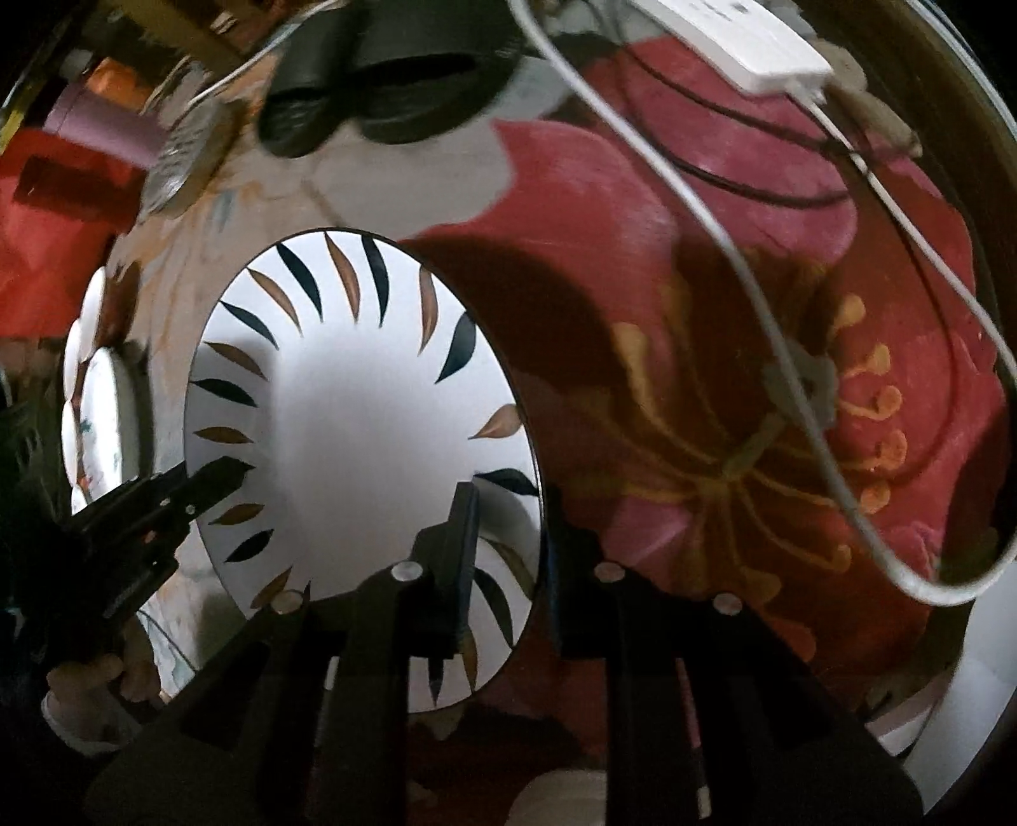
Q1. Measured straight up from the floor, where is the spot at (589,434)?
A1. It's 0.0 cm up.

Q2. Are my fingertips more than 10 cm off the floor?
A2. No

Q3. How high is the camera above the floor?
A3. The camera is at 17.1 cm.

